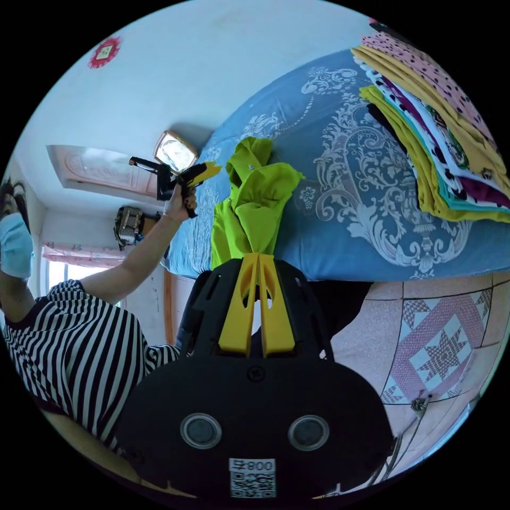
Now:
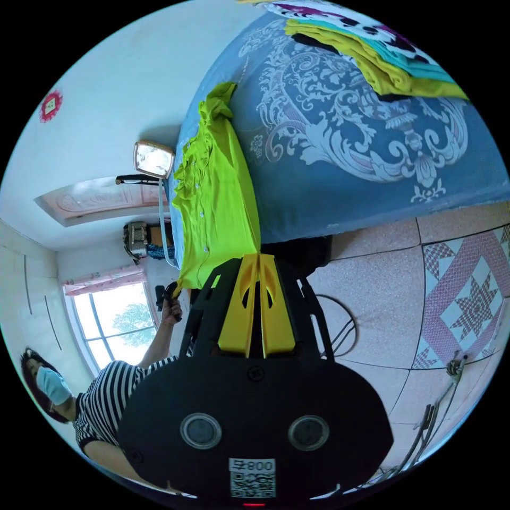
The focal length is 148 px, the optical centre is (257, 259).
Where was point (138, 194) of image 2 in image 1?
[145, 181]
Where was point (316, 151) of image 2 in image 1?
[361, 228]
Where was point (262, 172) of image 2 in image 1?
[308, 224]
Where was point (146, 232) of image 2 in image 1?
[140, 221]
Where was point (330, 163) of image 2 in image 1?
[369, 243]
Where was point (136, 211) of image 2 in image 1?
[137, 197]
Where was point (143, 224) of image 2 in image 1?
[139, 213]
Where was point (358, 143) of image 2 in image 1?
[392, 235]
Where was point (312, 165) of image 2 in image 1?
[355, 238]
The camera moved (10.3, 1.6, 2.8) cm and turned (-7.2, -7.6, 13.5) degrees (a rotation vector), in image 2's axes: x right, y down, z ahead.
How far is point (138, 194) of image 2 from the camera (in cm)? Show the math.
In image 1: (145, 181)
Lens distortion: too large to triangulate
Depth by eye ≈ 135.0 cm
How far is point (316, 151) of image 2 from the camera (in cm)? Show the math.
In image 1: (361, 228)
Lens distortion: too large to triangulate
Depth by eye ≈ 14.2 cm
